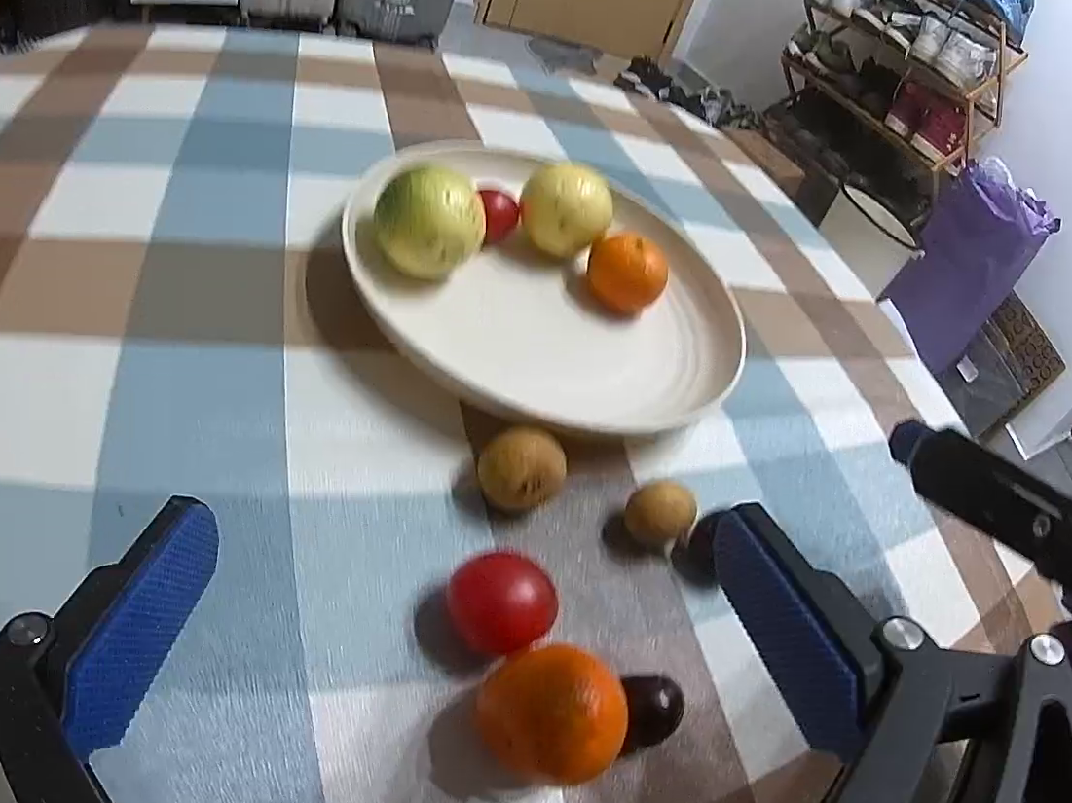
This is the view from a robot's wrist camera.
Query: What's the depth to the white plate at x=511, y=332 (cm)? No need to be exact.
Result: Approx. 26 cm.
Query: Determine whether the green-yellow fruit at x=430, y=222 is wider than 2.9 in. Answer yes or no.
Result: No.
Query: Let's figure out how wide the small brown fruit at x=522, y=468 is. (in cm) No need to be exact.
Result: Approx. 3 cm.
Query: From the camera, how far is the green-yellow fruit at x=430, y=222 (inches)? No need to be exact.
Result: Approx. 9 in.
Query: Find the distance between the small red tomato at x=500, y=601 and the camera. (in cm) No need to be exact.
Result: Approx. 15 cm.
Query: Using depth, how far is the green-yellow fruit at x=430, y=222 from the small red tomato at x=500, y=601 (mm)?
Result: Approx. 149 mm.
